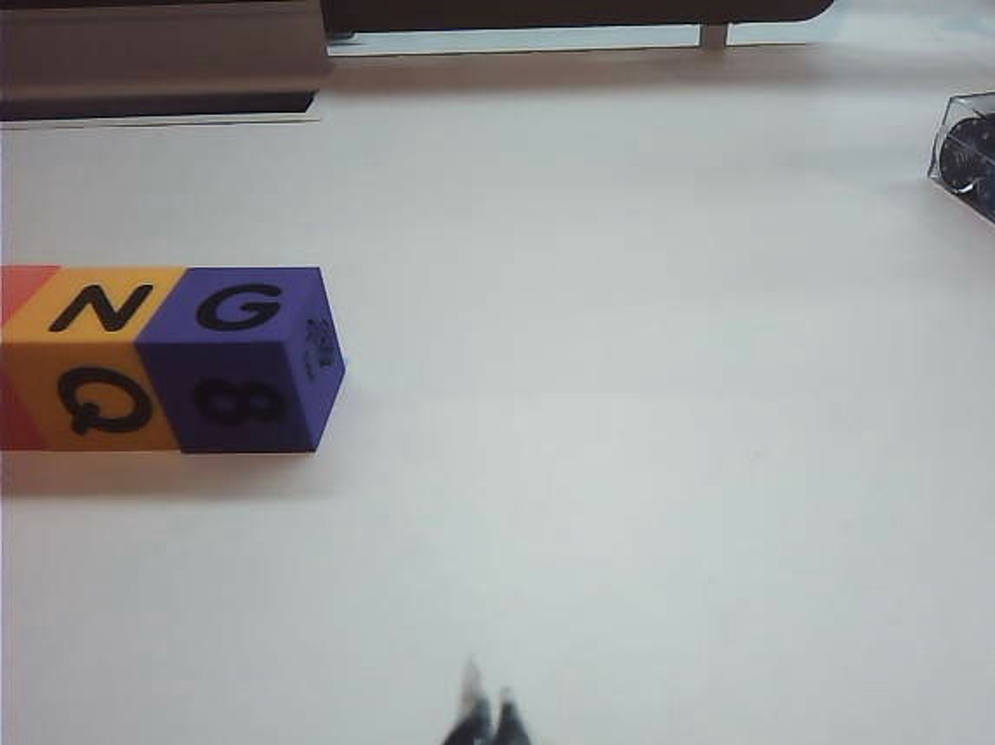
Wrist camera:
> In a horizontally flipped copy of this photo, is the orange block at (82,386) to the right or left of the purple block at (240,346)?
A) left
B) right
B
> Would it be a mistake to describe the orange block at (82,386) as being to the right of the purple block at (240,346) in this photo?
A) no
B) yes
B
